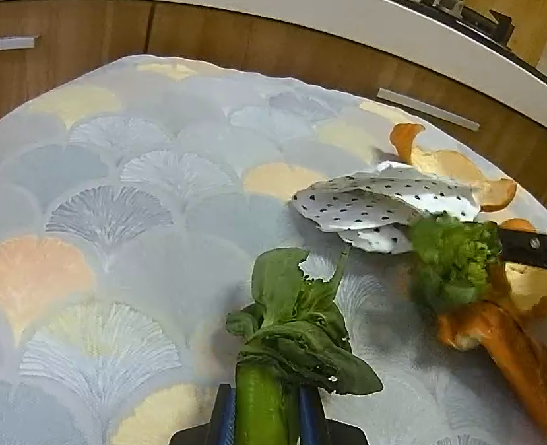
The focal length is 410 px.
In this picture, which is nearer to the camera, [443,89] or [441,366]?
[441,366]

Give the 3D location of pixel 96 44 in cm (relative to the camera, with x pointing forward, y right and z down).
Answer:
(32.7, -16.0, -17.1)

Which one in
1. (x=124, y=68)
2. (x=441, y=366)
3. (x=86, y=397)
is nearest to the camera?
(x=86, y=397)

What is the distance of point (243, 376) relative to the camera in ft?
0.365

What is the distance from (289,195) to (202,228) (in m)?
0.060

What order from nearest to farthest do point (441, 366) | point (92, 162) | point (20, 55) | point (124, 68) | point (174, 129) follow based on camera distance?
point (441, 366) → point (92, 162) → point (174, 129) → point (124, 68) → point (20, 55)

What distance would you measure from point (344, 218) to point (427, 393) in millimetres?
87

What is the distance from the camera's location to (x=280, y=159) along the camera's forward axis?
0.811 ft

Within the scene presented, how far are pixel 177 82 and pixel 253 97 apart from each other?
5.7 cm

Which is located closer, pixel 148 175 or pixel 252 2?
pixel 148 175

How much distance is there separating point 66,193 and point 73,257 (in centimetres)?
4.1

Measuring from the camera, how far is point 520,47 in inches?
34.59

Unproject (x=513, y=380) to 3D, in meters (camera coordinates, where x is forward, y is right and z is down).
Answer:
(0.153, 0.111, 0.067)

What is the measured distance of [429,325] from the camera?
181 mm

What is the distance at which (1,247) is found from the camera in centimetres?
14.3

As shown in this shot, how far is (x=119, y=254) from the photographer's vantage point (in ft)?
0.520

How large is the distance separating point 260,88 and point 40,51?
0.701 feet

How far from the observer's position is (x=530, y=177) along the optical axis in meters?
0.514

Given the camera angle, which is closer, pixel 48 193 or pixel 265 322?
pixel 265 322

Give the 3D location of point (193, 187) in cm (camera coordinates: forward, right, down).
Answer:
(20.2, -4.0, -1.8)

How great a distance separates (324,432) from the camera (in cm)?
8.3

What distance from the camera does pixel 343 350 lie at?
0.115 meters

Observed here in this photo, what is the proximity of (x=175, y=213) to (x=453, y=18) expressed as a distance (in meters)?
0.497
